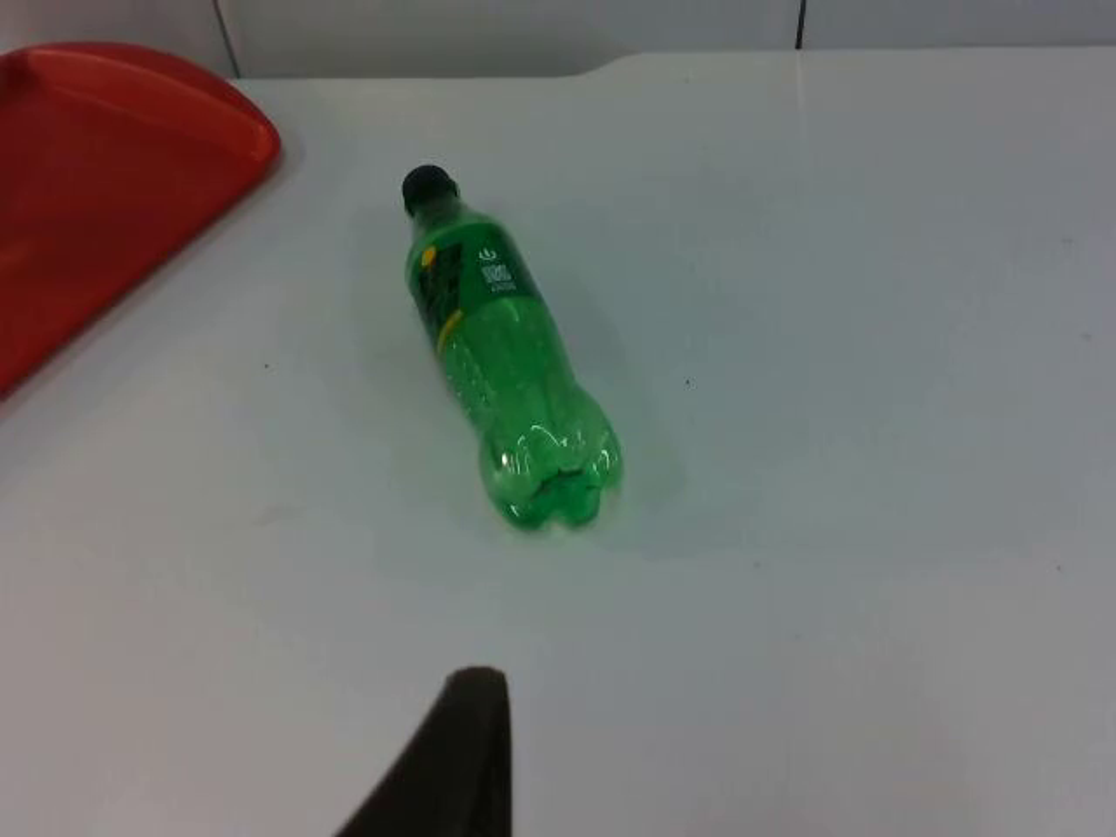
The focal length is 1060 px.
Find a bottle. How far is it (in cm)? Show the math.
Position in the image: (548, 440)
Edges: (446, 373), (552, 320)
Apparent size = sqrt((552 - 446)^2 + (373 - 320)^2) = 119 px
Physical size ≈ 5.5 cm
Depth = focal length * physical size / apparent size = 1060 * 5.5 / 119 = 49.0 cm
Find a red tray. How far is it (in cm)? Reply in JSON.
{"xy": [129, 147], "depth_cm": 67.9}
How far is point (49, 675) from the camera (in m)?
0.442
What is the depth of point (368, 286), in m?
0.587
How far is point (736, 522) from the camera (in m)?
0.468
